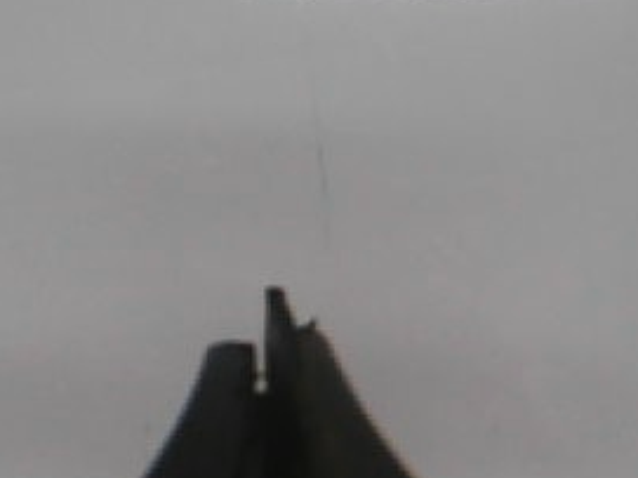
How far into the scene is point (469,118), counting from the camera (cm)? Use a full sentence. The camera is separated from point (469,118) by 31.4cm.
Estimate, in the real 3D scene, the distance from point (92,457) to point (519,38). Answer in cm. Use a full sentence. The direct distance between point (92,457) and point (519,38) works out to 16.8cm.
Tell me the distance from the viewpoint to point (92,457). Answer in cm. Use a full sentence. Point (92,457) lies at roughly 33.9cm from the camera.
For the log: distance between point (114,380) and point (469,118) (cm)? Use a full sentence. The 3D distance between point (114,380) and point (469,118) comes to 12.4cm.
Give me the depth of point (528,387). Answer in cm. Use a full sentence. Point (528,387) lies at roughly 33.0cm from the camera.
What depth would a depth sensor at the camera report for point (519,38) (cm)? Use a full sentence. Relative to the camera, point (519,38) sits at a depth of 30.9cm.
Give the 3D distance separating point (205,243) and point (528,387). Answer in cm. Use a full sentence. In the real scene, point (205,243) and point (528,387) are separated by 9.7cm, point to point.
